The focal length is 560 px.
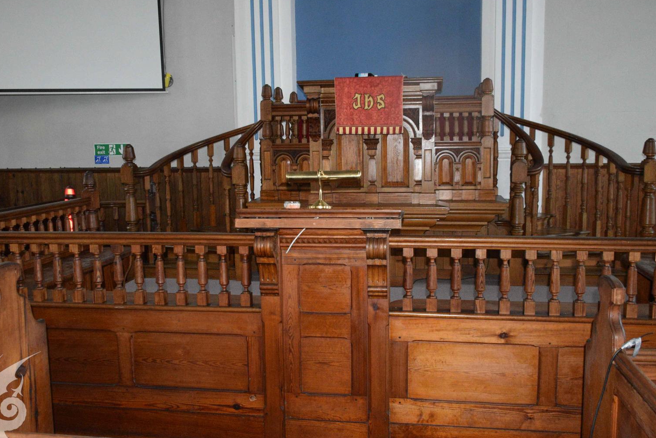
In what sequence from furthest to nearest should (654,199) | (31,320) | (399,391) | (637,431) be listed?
1. (654,199)
2. (399,391)
3. (31,320)
4. (637,431)

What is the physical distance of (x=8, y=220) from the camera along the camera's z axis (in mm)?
3920

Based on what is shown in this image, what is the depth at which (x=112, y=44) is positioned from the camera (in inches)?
256

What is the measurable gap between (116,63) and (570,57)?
16.6ft

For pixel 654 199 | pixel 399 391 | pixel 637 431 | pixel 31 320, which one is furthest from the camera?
pixel 654 199

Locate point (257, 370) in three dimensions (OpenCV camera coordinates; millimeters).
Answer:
(-363, 781, 2901)

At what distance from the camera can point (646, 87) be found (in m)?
6.01

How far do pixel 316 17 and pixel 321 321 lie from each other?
539 cm

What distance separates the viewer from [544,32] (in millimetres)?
6132

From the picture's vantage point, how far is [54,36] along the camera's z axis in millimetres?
6494

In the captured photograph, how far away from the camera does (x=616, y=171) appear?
4733mm

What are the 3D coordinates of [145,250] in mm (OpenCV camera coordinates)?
(-1717, 291, 5304)

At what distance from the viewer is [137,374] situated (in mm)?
3056

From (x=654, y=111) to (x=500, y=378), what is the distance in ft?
15.1

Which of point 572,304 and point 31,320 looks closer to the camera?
point 31,320

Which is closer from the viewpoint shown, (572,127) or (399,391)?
(399,391)

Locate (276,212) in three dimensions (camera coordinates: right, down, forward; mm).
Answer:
(-228, -27, 2486)

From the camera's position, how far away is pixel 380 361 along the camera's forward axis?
2.67 meters

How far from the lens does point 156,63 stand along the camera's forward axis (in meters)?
6.50

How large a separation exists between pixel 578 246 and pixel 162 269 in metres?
2.15

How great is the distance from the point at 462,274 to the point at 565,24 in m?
3.21

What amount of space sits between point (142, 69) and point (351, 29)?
2555 millimetres

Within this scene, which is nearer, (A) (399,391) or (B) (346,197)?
(A) (399,391)
